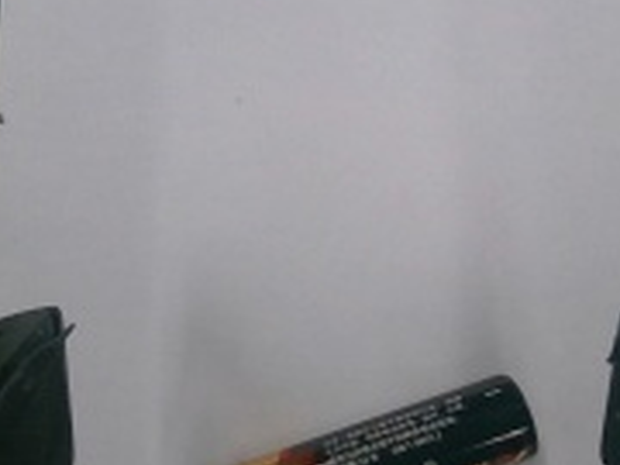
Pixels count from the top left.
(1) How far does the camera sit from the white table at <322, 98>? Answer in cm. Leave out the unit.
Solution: 14.2
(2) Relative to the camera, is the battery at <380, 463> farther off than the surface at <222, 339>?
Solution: No.
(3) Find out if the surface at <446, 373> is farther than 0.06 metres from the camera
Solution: Yes.
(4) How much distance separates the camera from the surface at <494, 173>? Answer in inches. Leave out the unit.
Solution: 5.4
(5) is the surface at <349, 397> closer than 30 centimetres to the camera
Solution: Yes.
